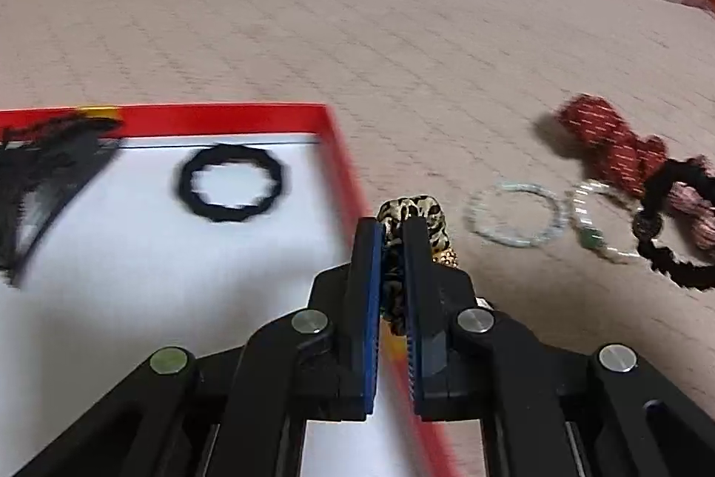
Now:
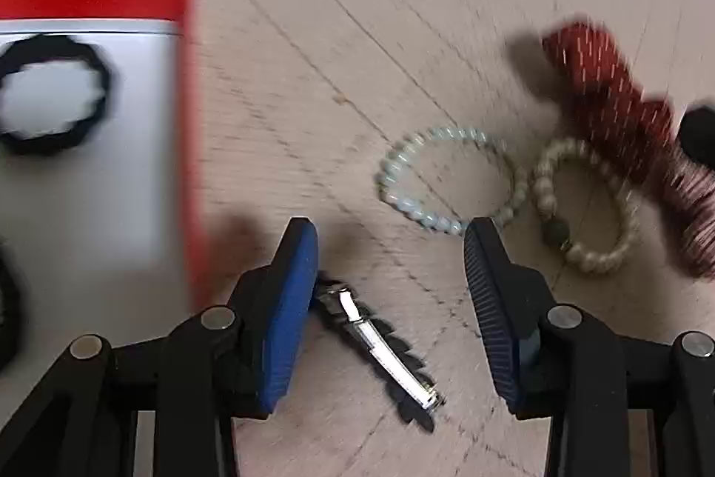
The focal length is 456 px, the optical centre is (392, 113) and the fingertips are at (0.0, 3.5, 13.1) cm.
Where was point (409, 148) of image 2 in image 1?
[483, 198]
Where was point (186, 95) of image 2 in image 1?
[343, 180]
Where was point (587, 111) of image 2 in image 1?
[600, 159]
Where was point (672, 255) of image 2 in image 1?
[687, 248]
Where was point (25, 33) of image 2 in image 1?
[206, 145]
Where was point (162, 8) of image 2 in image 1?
[308, 124]
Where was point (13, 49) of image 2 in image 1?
[200, 155]
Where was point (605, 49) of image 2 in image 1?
[605, 115]
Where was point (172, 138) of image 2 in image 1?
[337, 207]
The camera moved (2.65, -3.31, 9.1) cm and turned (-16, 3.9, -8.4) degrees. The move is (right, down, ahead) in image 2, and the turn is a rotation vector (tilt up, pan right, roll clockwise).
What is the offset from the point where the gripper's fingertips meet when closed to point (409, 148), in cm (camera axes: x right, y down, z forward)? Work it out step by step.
In image 1: (483, 198)
Lens distortion: small
Without the rotation = (483, 198) rotated by (16, -3.9, 8.4) degrees = (446, 80)
Parallax in y = 80 - 148 = -68 px
Pixels from centre = 80 - 113 = -33 px
Depth = (focal length × move down - pixels from centre × move ahead) / parallax = (456 × (-3.31) - (-33) × 9.1) / (-68) = (-1509.36 - (-300.3)) / (-68) = -1209.06 / (-68) = 17.8 cm
Right of the camera = (x - centre x) × depth / focal length = (409 - 392) × 17.8 / 456 = 0.7 cm
Down from the camera = (y - centre y) × depth / focal length = (148 - 113) × 17.8 / 456 = 1.4 cm
From the fingertips = (right, down, depth) - fingertips = (0.7, 1.4, 17.8) - (0.0, 3.5, 13.1) = (0.7, -2.1, 4.7) cm
Would closing now pinch that exact spot? no
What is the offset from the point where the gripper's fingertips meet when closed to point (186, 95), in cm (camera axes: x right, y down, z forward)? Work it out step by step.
In image 1: (343, 180)
Lens distortion: too large to triangulate
Depth ≈ 13.7 cm
Right of the camera ≈ -6.7 cm
Down from the camera ≈ -0.6 cm
From the fingertips = (right, down, depth) - fingertips = (-6.7, -0.6, 13.7) - (0.0, 3.5, 13.1) = (-6.7, -4.1, 0.6) cm
Would closing now pinch that exact spot? no
